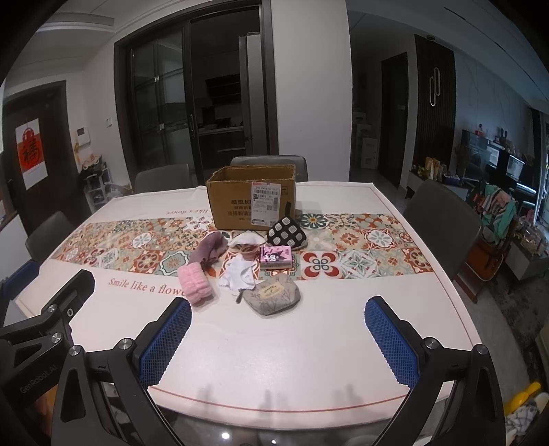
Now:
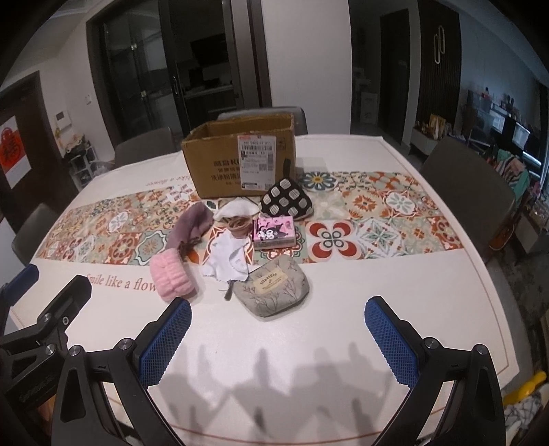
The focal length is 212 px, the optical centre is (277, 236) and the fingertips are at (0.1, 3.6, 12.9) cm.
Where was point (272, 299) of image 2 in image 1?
[272, 301]
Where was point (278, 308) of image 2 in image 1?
[276, 308]
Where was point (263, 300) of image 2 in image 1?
[265, 301]
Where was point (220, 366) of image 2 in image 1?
[230, 352]
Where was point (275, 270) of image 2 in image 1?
[275, 283]
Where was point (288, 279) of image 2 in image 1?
[284, 289]
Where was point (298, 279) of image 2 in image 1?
[292, 289]
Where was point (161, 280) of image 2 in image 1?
[188, 283]
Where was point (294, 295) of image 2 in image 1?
[289, 300]
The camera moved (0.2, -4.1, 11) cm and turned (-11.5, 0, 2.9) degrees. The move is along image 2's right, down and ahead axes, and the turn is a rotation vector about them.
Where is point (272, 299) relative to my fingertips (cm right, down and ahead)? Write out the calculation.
Match in image 1: (272, 301)
Lens distortion: small
Without the rotation = (272, 301) rotated by (11.5, 0, -2.9) degrees = (274, 257)
Disparity in y = 257 - 299 = -42 px
Pixels from centre = 257 - 236 = 21 px
Depth = (focal length × move down - pixels from centre × move ahead) / disparity = (212 × (-4.1) - 21 × 11) / (-42) = (-869.2 - 231) / (-42) = -1100.2 / (-42) = 26.2 cm
Right of the camera ≈ -0.6 cm
Down from the camera ≈ 8.0 cm
From the fingertips = (right, down, depth) - fingertips = (-0.6, 8.0, 26.2) - (0.1, 3.6, 12.9) = (-0.7, 4.4, 13.3) cm
Would the fingertips close on that exact spot? no
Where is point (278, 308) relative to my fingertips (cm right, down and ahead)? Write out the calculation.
Match in image 1: (276, 308)
Lens distortion: small
Without the rotation = (276, 308) rotated by (11.5, 0, -2.9) degrees = (278, 263)
Disparity in y = 263 - 308 = -45 px
Pixels from centre = 263 - 236 = 27 px
Depth = (focal length × move down - pixels from centre × move ahead) / disparity = (212 × (-4.1) - 27 × 11) / (-45) = (-869.2 - 297) / (-45) = -1166.2 / (-45) = 25.9 cm
Right of the camera ≈ 0.1 cm
Down from the camera ≈ 9.2 cm
From the fingertips = (right, down, depth) - fingertips = (0.1, 9.2, 25.9) - (0.1, 3.6, 12.9) = (0.0, 5.6, 13.0) cm
Would the fingertips close on that exact spot? no
